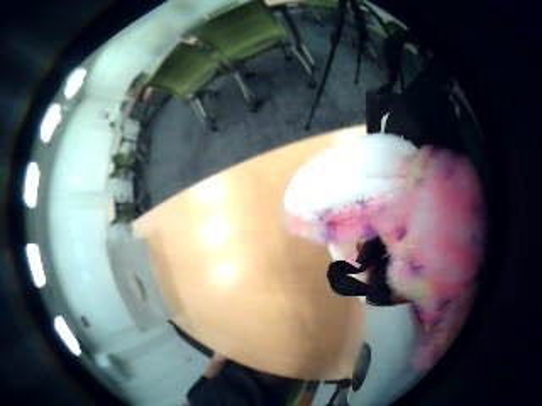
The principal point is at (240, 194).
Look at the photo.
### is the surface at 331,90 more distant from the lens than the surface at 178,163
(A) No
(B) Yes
A

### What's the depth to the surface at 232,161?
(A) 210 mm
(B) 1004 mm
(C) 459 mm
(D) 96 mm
B

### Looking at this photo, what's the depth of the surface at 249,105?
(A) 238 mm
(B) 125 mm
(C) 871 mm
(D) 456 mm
C

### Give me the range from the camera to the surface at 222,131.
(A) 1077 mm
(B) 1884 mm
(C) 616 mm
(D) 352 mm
A

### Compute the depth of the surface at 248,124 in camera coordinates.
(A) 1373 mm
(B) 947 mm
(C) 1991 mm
B

